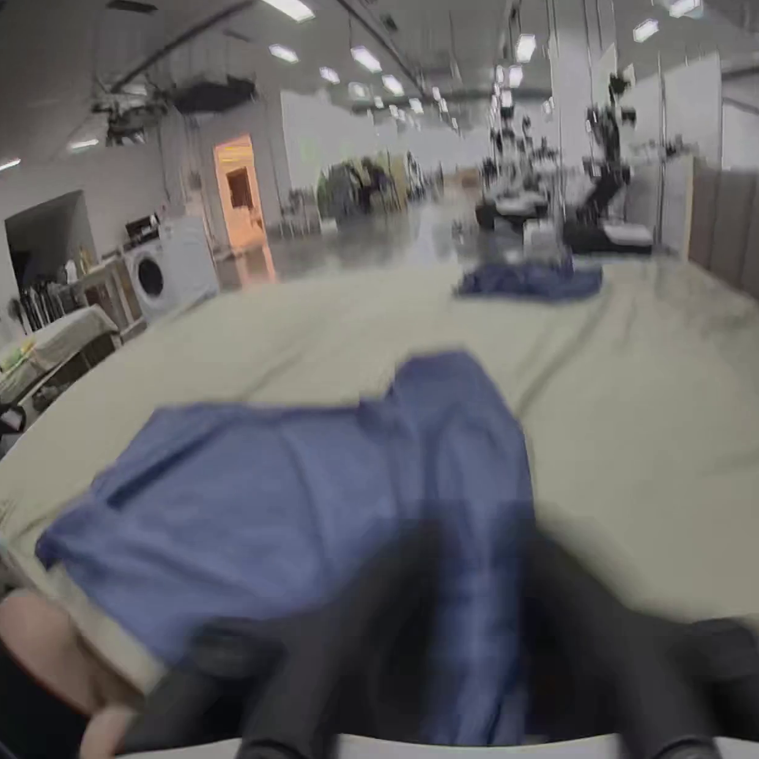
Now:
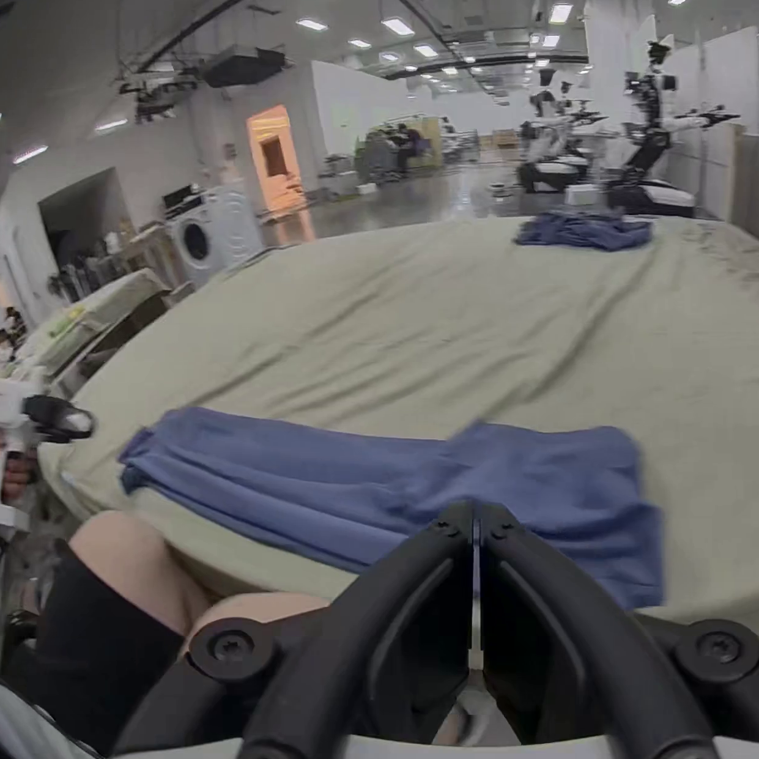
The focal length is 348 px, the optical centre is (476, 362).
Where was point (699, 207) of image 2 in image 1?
[657, 245]
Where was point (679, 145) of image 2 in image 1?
[638, 181]
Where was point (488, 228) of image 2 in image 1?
[429, 279]
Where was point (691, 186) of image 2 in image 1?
[649, 223]
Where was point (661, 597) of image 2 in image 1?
out of view
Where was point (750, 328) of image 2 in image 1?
[709, 390]
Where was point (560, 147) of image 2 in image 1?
[520, 184]
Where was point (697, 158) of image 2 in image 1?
[656, 193]
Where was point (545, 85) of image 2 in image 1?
[507, 121]
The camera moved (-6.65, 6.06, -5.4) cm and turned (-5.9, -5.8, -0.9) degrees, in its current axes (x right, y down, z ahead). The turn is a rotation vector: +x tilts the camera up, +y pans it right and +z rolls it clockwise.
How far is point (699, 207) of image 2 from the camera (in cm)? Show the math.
Match in image 1: (657, 245)
Lens distortion: too large to triangulate
Depth: about 289.2 cm
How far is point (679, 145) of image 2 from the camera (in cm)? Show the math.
Match in image 1: (638, 181)
Lens distortion: too large to triangulate
Depth: about 296.8 cm
